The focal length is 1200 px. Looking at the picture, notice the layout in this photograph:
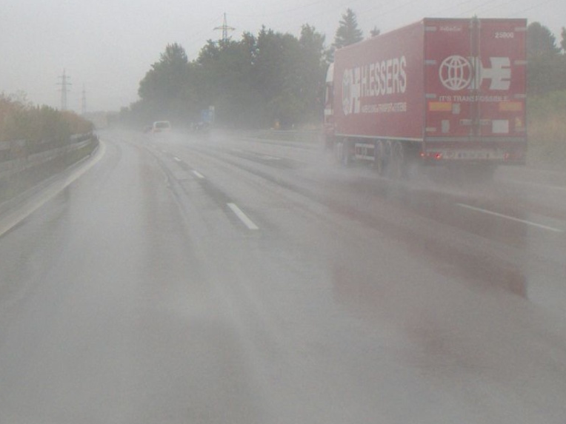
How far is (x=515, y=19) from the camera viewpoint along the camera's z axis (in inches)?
1142

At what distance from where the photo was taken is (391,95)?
29.1m

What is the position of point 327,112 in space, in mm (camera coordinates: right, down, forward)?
(1071, -2305, 29177)

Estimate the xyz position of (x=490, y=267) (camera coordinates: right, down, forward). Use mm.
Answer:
(4911, 1238, 29214)

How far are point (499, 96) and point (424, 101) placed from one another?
1.79 m

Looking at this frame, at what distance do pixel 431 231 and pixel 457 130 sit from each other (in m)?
2.39

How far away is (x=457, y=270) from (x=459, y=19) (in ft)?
18.8

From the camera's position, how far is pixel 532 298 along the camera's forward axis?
29.4 meters

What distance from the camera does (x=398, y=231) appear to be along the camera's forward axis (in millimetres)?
29193

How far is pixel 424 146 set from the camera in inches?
1146

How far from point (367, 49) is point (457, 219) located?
4434 millimetres

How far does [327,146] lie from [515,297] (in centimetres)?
565

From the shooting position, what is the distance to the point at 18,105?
3638cm

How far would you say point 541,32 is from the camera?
28973mm

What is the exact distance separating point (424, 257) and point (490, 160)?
269 cm

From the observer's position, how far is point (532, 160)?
2914 cm

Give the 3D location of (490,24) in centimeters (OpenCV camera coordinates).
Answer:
(496, -431, 2893)

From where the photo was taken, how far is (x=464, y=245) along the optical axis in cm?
2917
